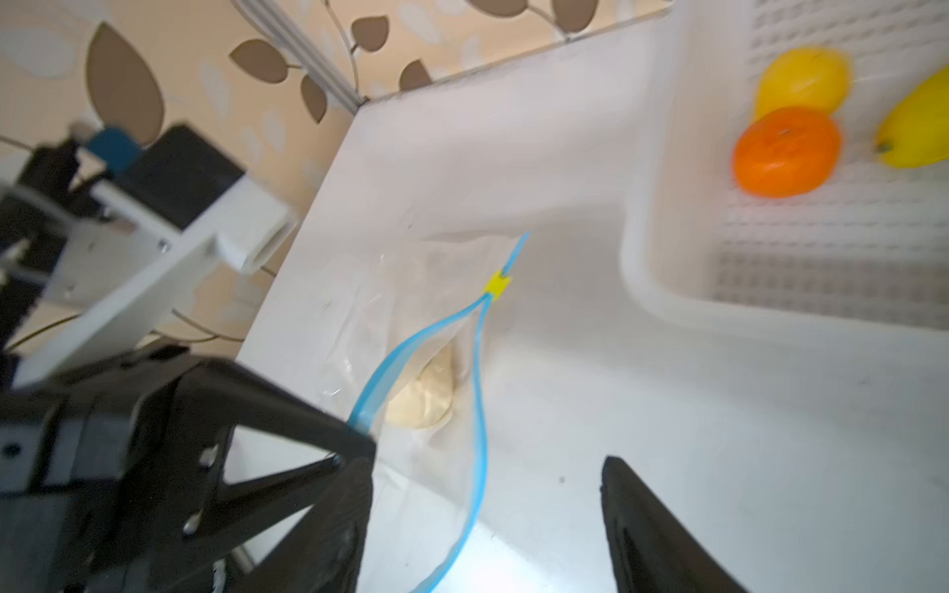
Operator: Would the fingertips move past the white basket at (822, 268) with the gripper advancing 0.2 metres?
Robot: Yes.
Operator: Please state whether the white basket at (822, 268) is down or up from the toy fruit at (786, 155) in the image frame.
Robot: Down.
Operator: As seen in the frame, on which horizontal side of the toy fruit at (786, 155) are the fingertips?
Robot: Left.
